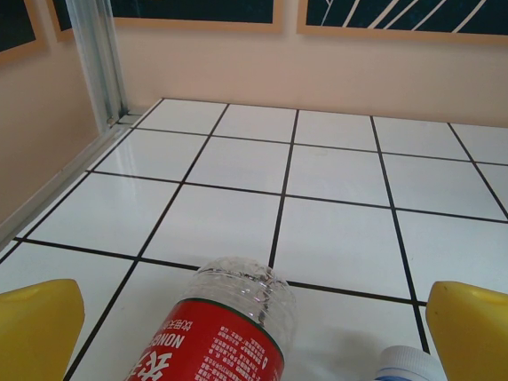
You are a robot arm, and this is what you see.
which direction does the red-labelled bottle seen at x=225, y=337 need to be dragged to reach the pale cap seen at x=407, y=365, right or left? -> right
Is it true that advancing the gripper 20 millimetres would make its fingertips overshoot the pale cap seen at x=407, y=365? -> no
